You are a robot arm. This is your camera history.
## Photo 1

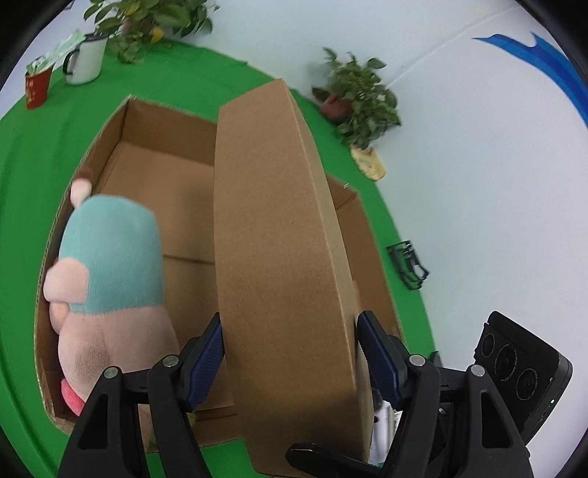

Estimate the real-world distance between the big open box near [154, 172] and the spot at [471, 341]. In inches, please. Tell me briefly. Somewhere around 35.4 in.
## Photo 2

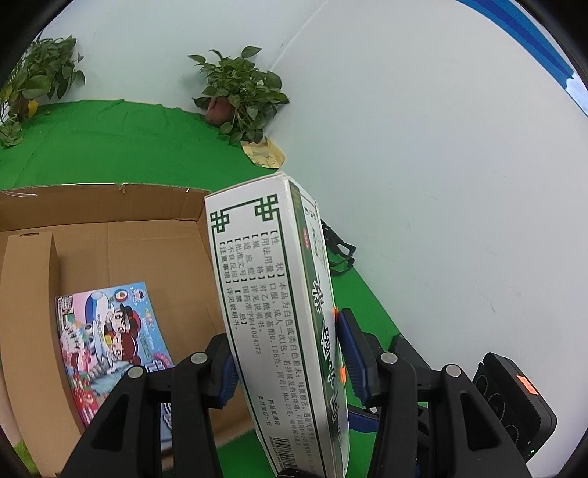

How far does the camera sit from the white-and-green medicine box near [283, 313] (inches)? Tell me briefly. Looks like 3.2 in.
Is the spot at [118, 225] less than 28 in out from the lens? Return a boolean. True
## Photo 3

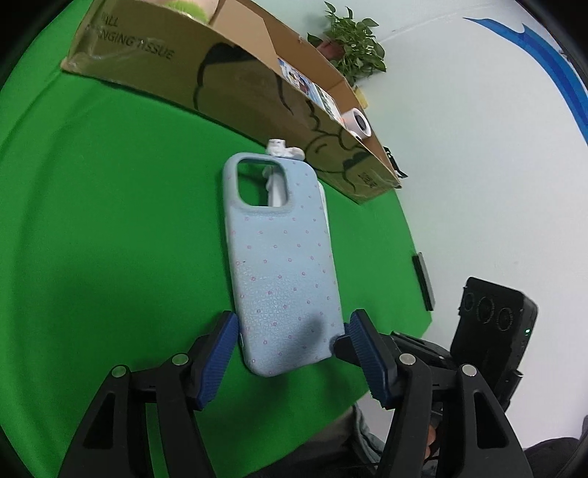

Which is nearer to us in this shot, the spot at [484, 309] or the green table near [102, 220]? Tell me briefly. The green table near [102, 220] is nearer.
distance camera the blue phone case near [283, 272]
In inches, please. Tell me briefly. Somewhere near 5.6 in.
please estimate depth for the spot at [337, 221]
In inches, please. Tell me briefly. Roughly 10.8 in.
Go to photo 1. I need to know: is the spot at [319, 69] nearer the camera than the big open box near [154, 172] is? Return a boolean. False
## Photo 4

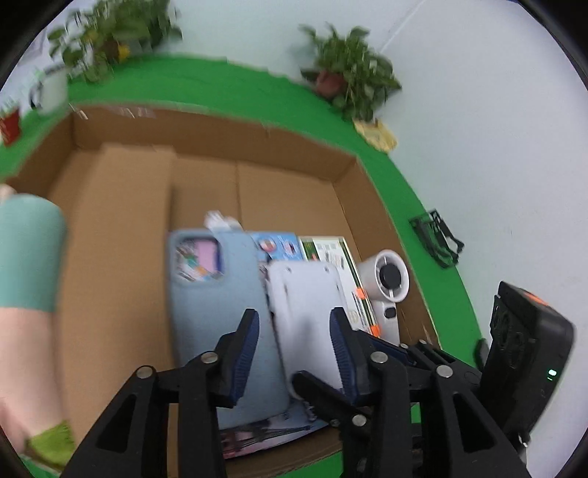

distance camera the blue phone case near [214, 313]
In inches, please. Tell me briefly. Roughly 5.7 in.
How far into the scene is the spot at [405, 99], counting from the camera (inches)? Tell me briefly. Maybe 24.6 in.
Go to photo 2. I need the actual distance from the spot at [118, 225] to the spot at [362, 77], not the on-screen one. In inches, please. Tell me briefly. About 28.7 in apart.
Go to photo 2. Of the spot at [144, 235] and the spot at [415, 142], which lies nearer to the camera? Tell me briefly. It's the spot at [144, 235].
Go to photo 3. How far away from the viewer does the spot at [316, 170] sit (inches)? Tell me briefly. Approximately 10.5 in.
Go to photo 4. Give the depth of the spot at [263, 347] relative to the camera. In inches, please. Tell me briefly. That's 5.9 in.
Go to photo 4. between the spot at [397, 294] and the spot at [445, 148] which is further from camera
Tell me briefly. The spot at [445, 148] is farther.
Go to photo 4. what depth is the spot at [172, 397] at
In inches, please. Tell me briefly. 2.5 in, roughly.
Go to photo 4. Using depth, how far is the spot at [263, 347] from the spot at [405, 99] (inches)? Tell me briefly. Roughly 36.2 in.
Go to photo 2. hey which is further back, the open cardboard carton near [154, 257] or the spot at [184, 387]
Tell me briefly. The open cardboard carton near [154, 257] is more distant.
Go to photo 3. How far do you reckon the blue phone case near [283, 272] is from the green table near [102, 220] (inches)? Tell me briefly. Straight line: 4.4 in.
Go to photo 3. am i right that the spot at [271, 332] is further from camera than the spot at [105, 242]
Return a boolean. True
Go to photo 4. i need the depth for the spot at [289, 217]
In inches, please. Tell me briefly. Maybe 11.5 in.
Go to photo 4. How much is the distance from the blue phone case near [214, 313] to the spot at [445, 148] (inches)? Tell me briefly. approx 29.3 in
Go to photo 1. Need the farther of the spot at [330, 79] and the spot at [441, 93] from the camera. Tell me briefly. Probably the spot at [330, 79].
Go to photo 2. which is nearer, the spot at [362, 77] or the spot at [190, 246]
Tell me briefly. The spot at [190, 246] is the nearer one.
